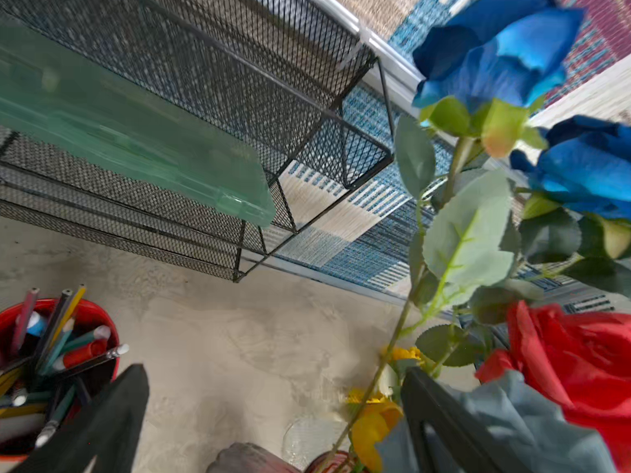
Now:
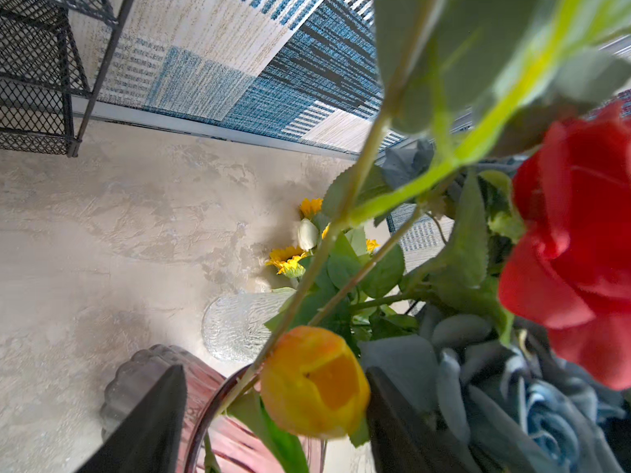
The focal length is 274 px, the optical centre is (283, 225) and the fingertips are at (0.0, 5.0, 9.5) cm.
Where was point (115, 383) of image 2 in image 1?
[215, 466]
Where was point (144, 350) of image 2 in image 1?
[239, 444]
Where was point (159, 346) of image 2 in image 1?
[251, 444]
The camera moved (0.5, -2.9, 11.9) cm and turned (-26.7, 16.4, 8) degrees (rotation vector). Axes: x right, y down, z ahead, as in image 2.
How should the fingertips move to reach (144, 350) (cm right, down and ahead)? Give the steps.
In image 1: (239, 444)
Lens distortion: small, but non-square pixels can throw off triangulation
Estimated depth ≈ 29.2 cm
Right of the camera ≈ -14.8 cm
Down from the camera ≈ 12.5 cm
From the fingertips = (right, down, depth) - fingertips = (-14.8, 12.5, 29.2) - (0.0, 5.0, 9.5) = (-14.8, 7.5, 19.7) cm
Between the fingers? no
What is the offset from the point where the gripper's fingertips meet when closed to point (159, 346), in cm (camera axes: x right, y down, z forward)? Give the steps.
In image 1: (251, 444)
Lens distortion: small, but non-square pixels can throw off triangulation
Estimated depth ≈ 29.6 cm
Right of the camera ≈ -13.4 cm
Down from the camera ≈ 12.3 cm
From the fingertips = (right, down, depth) - fingertips = (-13.4, 12.3, 29.6) - (0.0, 5.0, 9.5) = (-13.4, 7.3, 20.1) cm
Between the fingers? no
